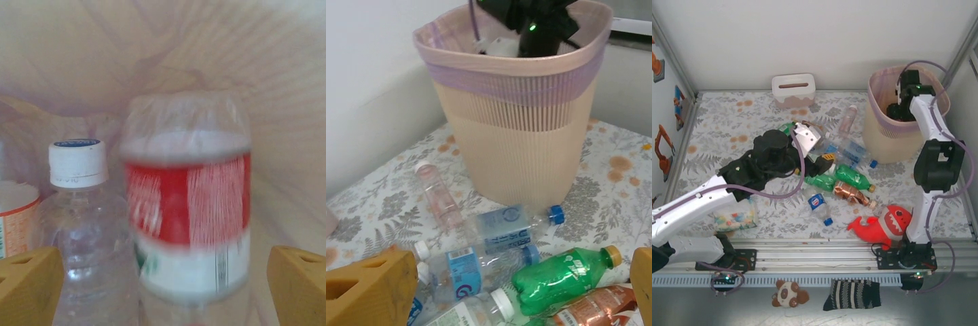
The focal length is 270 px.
Calculate the gripper-frame translation, excluding approach, that aligns the gripper with the green plastic bottle at (565, 278). Reply in plain English. 59 mm right and 217 mm down in the end effector's frame.
Quick check: fingertips to the tall cream-beige ribbed bin at (521, 142), along the approach axis, how far? Reply in plain English. About 272 mm, forward only.
what's the in-plane offset to the copper-brown bottle at (595, 309) from the tool tip's line
Reply in plain English. Move the gripper 91 mm right and 224 mm down.
